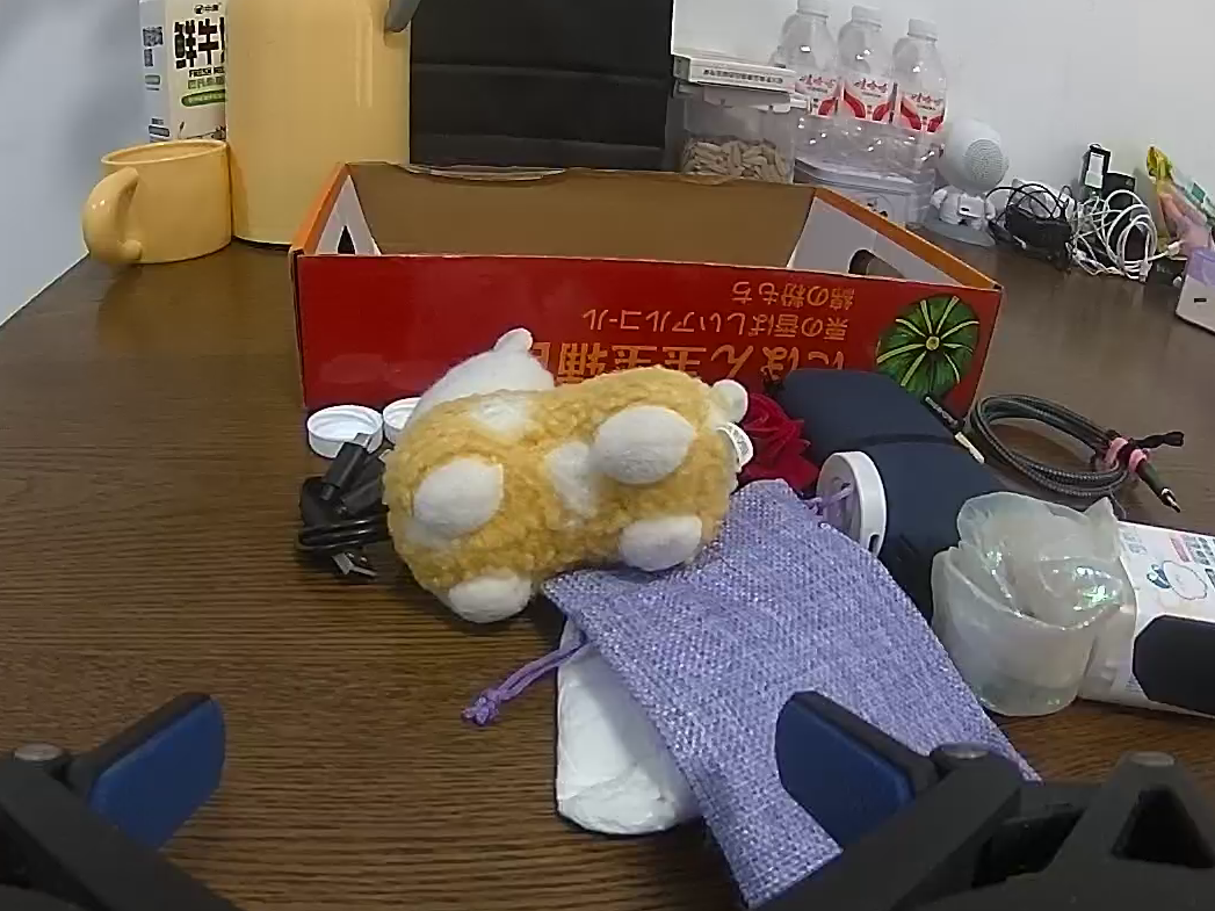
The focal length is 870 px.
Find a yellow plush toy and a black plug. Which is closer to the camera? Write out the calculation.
Yellow plush toy: pixel (566, 484), depth ≈ 23.0 cm
Black plug: pixel (340, 513), depth ≈ 28.2 cm
Comparison: 23.0 < 28.2
Closer to the camera: yellow plush toy
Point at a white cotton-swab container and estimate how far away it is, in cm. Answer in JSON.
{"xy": [1205, 594], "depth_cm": 20.4}
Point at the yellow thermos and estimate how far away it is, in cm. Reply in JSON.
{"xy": [323, 49], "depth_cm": 53.7}
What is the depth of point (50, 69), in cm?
74.4
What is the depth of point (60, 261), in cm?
85.0
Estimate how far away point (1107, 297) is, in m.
0.678
